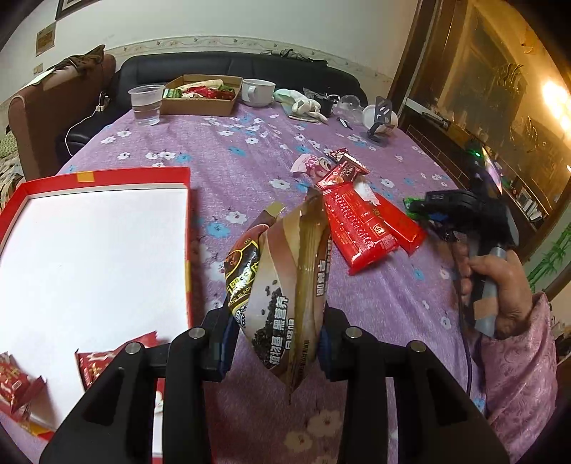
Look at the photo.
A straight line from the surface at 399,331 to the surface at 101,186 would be 353 millimeters long.
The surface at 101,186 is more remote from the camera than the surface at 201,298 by 37 millimeters.
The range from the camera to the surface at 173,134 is 321 millimeters.
